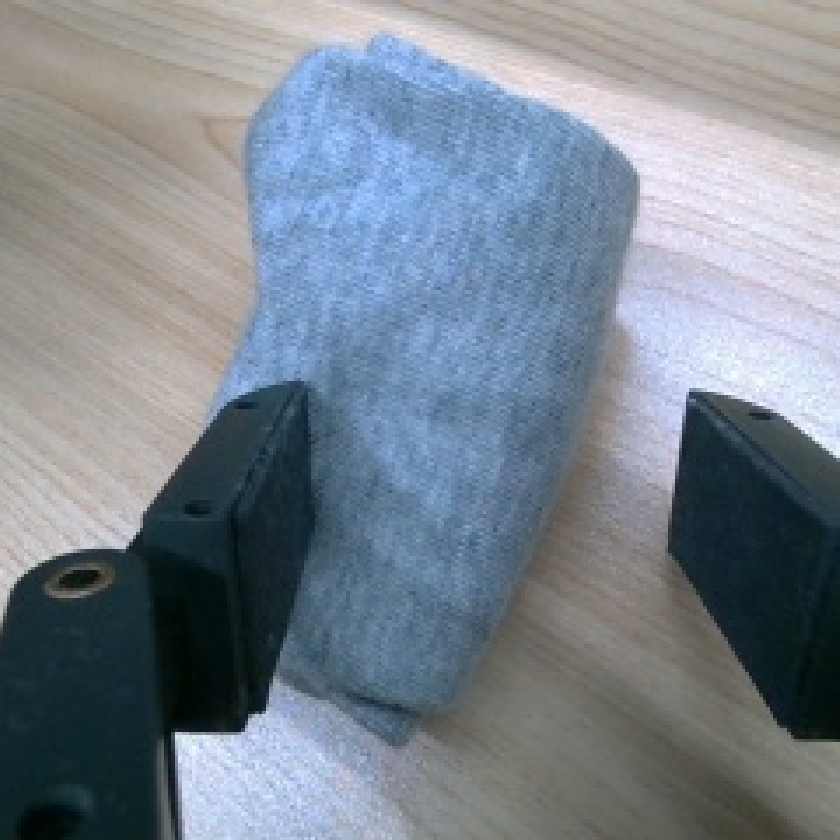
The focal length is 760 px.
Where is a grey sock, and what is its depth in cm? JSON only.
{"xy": [439, 334], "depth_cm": 8.7}
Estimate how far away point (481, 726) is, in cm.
10.7
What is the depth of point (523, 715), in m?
0.106
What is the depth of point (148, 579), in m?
0.065
